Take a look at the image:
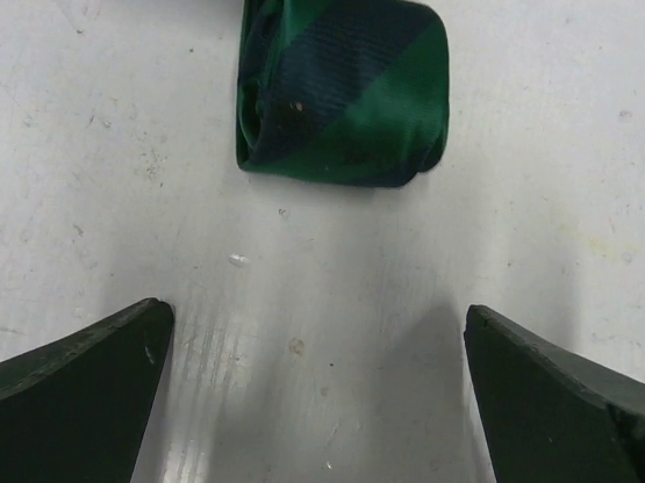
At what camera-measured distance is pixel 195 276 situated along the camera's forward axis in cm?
15.7

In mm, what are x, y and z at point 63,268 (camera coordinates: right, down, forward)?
(-79, 8, 155)

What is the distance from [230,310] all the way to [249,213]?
1.25 inches

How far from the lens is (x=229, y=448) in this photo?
0.145 meters

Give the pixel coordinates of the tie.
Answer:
(343, 89)

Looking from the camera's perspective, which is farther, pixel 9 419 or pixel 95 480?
pixel 95 480

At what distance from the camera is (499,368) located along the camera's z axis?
117mm

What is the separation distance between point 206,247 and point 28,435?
0.274ft

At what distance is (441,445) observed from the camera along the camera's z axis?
5.89 inches

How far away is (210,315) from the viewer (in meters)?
0.154

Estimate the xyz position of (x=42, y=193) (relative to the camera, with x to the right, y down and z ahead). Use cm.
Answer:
(-8.8, -1.5, 16.0)

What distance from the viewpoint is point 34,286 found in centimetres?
15.3

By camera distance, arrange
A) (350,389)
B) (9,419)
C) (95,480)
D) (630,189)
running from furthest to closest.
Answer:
(630,189), (350,389), (95,480), (9,419)

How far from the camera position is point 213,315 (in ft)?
0.506

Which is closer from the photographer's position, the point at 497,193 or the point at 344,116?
the point at 344,116

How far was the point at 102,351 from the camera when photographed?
0.108 m

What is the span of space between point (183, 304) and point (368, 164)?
0.071 metres
